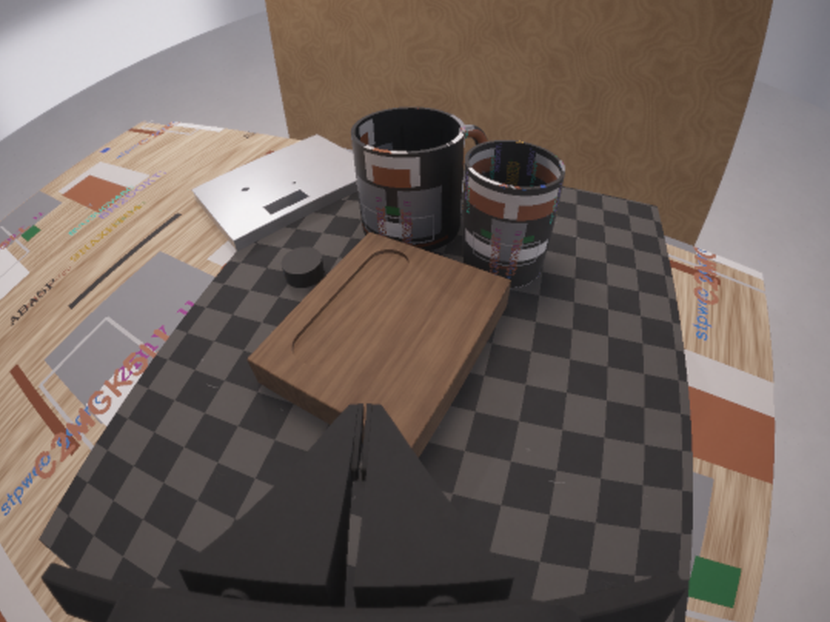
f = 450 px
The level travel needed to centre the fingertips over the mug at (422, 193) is 8 inches.
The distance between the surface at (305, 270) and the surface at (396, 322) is 3 inches.
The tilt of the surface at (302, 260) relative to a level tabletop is 0°.
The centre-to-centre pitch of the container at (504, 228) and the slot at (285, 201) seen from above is 7 inches.
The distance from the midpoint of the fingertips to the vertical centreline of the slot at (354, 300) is 4 inches.
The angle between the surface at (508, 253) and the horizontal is 88°.
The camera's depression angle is 48°.
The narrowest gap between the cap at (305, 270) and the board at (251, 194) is 2 inches.
